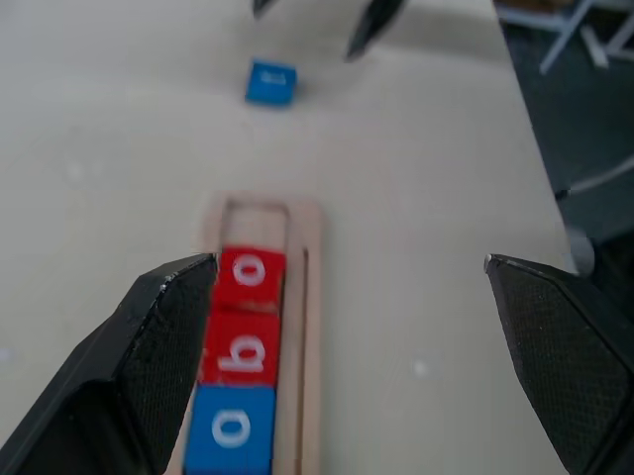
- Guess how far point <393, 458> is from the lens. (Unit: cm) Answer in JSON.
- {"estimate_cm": 16}
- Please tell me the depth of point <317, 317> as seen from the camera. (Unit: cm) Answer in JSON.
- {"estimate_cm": 18}
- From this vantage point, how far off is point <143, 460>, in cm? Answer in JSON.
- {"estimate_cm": 7}
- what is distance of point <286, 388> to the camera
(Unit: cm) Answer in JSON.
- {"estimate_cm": 16}
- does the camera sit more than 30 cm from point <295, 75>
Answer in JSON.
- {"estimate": false}
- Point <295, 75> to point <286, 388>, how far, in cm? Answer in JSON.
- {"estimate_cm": 19}
